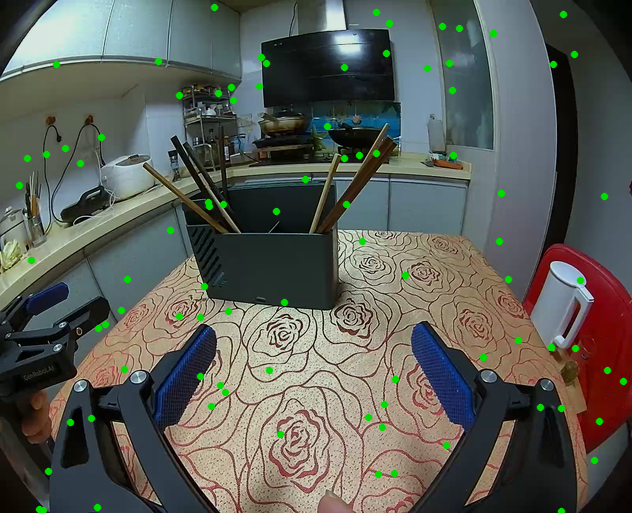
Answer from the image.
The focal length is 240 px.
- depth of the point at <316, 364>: 250 mm
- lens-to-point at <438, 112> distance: 1214 mm
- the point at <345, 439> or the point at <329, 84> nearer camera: the point at <345, 439>
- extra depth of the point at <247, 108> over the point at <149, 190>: 538 mm
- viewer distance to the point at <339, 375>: 234 mm
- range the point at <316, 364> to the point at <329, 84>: 1539 mm
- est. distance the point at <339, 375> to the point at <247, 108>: 1842 mm
